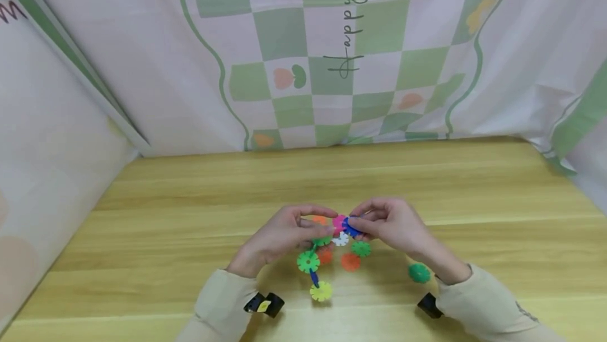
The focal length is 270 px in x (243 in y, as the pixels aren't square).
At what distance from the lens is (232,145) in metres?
0.687

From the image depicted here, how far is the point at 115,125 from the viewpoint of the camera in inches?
24.35

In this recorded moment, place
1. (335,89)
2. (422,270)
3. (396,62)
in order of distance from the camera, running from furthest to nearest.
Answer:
(335,89), (396,62), (422,270)

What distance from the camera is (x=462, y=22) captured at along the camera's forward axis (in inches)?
16.73

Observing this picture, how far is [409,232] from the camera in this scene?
32.6 centimetres

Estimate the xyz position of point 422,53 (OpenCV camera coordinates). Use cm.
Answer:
(21.1, -23.2, 46.3)

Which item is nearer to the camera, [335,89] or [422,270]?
[422,270]

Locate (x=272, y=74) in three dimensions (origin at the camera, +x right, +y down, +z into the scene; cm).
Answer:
(-6.0, -20.8, 51.4)

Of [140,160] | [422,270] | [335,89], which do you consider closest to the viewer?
[422,270]

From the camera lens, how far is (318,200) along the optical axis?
55.7 cm

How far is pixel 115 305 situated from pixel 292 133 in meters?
0.472

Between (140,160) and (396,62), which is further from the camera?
(140,160)

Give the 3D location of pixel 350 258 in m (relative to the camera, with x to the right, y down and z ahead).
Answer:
(0.080, 0.164, 0.455)

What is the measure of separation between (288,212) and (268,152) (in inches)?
13.45

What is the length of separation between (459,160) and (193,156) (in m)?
0.654

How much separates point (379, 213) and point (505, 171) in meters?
0.380

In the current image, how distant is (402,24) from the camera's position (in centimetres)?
42.6

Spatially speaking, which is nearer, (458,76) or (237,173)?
(458,76)

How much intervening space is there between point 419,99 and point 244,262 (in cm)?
48.7

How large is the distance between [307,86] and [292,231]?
32.9 centimetres

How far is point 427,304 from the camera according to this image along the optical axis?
0.355 m

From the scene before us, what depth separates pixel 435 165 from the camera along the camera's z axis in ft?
1.957

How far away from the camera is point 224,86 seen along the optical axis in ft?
1.757
